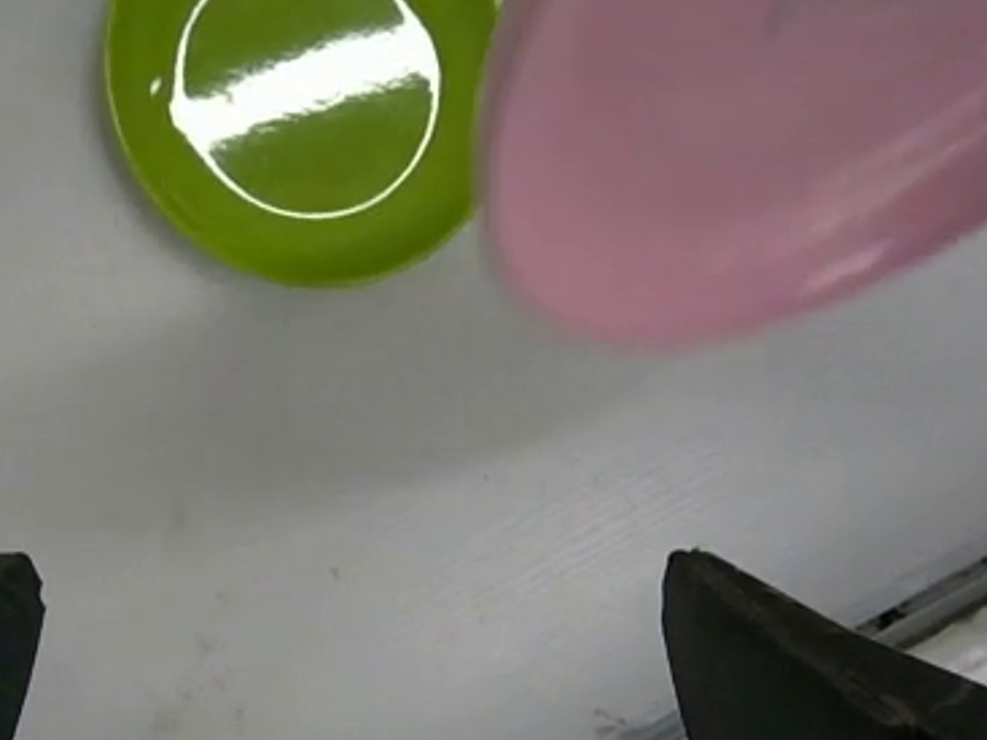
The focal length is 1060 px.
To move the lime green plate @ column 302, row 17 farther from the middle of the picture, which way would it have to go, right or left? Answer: Left
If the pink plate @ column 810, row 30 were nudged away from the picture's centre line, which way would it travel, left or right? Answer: Right
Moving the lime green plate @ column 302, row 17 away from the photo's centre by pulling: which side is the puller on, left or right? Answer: Left
